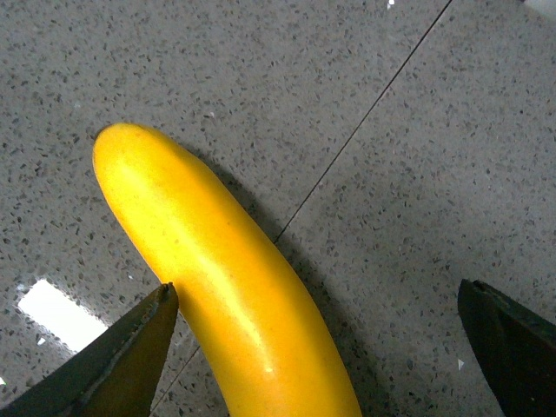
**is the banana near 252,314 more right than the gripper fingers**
nope

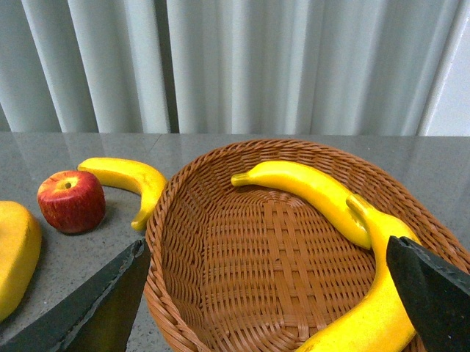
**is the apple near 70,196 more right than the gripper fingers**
nope

